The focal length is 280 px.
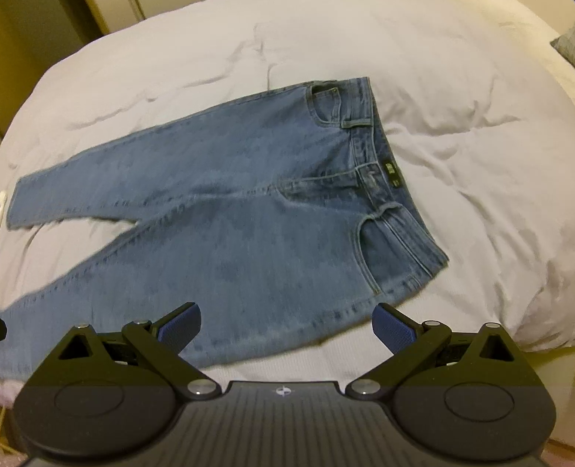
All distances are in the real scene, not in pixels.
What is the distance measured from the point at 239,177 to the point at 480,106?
513 mm

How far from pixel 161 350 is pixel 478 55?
789mm

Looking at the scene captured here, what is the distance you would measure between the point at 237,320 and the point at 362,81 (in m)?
0.430

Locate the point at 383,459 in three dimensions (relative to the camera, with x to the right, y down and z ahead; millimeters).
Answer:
(17, 39, 33)

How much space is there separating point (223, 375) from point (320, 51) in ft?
2.056

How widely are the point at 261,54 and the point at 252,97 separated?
20.6 centimetres

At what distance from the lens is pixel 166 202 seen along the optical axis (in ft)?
1.388

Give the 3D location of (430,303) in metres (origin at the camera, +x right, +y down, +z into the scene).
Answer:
(0.191, 0.091, 0.321)

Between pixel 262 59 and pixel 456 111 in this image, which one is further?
pixel 262 59

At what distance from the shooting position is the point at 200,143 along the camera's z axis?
47.9 cm

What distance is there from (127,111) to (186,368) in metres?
0.711

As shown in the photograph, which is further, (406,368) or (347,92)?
(347,92)

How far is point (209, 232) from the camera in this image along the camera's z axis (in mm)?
377

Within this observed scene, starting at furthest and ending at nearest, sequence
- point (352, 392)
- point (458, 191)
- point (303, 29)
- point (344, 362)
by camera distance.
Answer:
1. point (303, 29)
2. point (458, 191)
3. point (344, 362)
4. point (352, 392)

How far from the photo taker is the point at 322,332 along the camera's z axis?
0.313 m

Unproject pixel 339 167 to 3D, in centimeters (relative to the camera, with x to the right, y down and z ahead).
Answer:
(8.1, -10.3, 41.4)

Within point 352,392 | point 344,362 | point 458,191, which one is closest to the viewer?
point 352,392

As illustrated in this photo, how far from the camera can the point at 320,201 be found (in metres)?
0.394

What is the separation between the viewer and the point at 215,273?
0.355 m

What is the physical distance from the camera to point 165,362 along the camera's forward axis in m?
0.063

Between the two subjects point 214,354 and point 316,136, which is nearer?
point 214,354

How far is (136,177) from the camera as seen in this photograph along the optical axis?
0.466 m

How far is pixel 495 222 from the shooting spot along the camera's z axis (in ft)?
1.143
